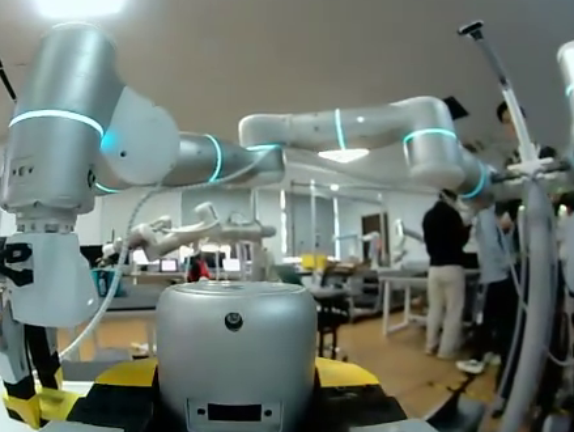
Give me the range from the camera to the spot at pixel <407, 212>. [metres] The camera is 5.356 m from the spot at pixel <407, 212>.
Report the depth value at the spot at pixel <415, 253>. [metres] The spot at pixel <415, 253> sits about 4.154 m away.
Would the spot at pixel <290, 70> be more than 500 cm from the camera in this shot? no
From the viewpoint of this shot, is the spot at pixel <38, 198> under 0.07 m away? no
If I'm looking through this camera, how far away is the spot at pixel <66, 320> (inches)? 6.3 in or so.
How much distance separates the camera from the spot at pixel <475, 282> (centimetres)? I'd estimate 274.9 cm.
